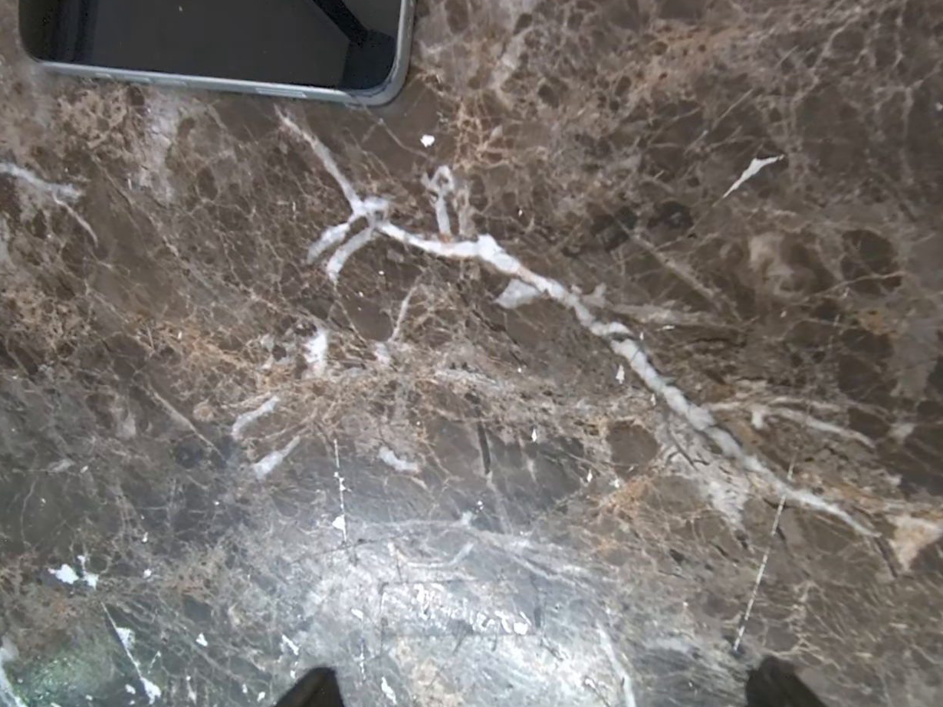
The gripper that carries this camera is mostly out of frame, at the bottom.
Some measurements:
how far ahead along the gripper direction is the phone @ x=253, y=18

Moving straight along its axis, the tool tip reaches the level of the phone @ x=253, y=18 after 143 mm.

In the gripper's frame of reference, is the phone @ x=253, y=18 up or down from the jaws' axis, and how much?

For the arm to point straight at the phone @ x=253, y=18, its up/down shift in the tool frame is 117 mm up.

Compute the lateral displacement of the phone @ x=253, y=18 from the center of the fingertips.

With respect to the gripper tips, the lateral displacement of the phone @ x=253, y=18 is 95 mm to the left.

